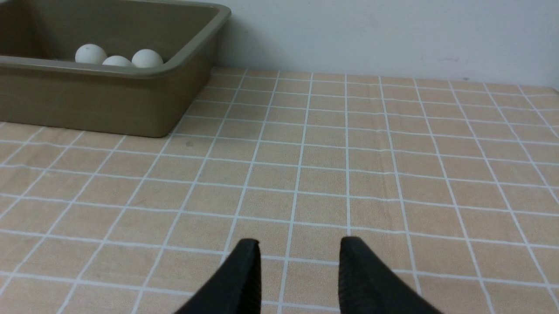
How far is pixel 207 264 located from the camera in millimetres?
299

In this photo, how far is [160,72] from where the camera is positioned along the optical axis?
1.169ft

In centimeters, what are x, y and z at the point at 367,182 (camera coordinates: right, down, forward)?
(7.7, 1.7, 38.3)

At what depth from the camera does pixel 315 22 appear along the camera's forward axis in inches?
21.41

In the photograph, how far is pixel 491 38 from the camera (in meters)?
0.533

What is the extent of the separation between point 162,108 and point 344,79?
0.274m

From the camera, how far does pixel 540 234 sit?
333 millimetres

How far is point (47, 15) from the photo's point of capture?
0.548m

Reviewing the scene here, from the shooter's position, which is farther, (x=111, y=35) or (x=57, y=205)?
(x=111, y=35)

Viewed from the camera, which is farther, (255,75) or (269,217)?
(255,75)

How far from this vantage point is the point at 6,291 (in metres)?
0.276

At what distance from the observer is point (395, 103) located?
1.688ft

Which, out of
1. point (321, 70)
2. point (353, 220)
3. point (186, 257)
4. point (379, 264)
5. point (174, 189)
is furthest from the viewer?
point (321, 70)

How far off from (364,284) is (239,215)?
0.857 ft

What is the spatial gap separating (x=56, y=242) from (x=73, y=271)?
0.038 metres

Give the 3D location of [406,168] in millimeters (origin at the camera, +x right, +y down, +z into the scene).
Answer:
(121, 4, 403)

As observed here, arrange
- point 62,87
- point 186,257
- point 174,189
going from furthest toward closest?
1. point 62,87
2. point 174,189
3. point 186,257

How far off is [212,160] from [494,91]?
0.399 m

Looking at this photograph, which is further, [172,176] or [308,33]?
[308,33]

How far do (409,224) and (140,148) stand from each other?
0.920 ft

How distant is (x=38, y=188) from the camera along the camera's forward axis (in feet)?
1.198

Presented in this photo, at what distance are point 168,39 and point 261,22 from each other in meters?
0.130

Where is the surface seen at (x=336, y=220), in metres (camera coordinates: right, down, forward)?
(0.041, 0.048, 0.339)
